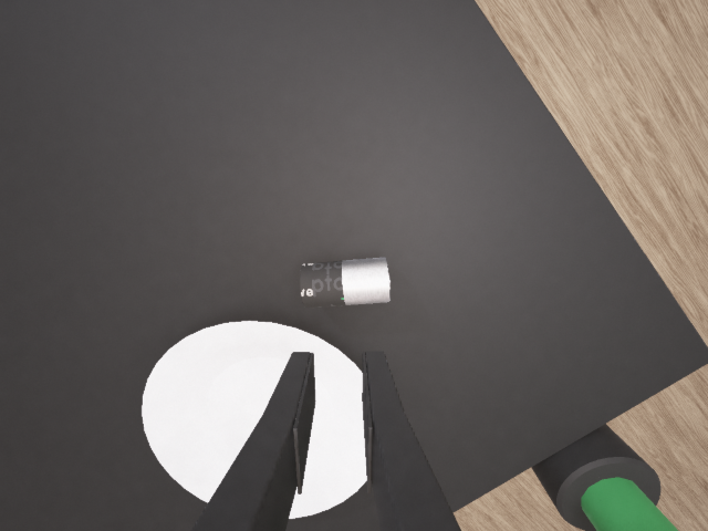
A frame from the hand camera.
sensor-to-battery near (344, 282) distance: 7.4 in
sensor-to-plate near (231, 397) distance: 9.8 in
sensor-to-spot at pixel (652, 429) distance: 52.6 in
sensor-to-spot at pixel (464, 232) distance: 8.3 in
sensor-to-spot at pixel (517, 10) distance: 36.1 in
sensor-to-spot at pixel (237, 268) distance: 8.7 in
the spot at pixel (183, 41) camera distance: 7.2 in
